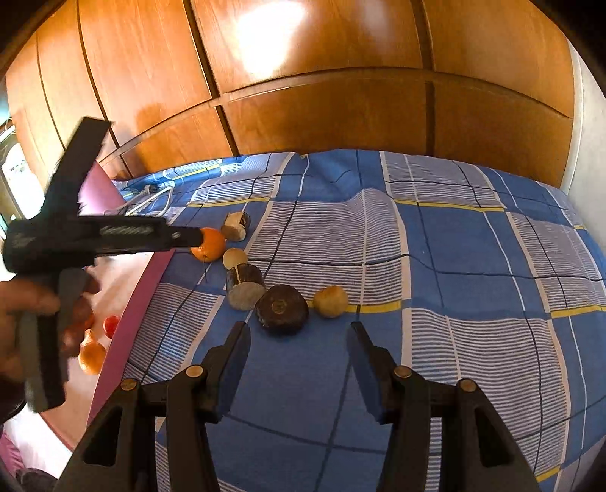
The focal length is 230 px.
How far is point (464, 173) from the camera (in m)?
0.272
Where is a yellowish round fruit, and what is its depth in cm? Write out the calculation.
Pixel: (330, 301)
Opposite edges: (315, 310), (347, 294)
Span in pixels = √((347 − 315)² + (310 − 294)²) = 36 px
Actual span ≈ 2.7 cm
Distance = focal length × actual span ÷ span in pixels = 230 × 2.7 ÷ 36 = 17.2 cm
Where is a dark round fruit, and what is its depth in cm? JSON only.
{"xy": [281, 309], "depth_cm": 17.5}
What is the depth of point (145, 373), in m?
0.167
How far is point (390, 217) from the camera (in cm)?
22.5
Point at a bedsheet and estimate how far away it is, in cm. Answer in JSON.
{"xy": [474, 284], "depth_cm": 16.9}
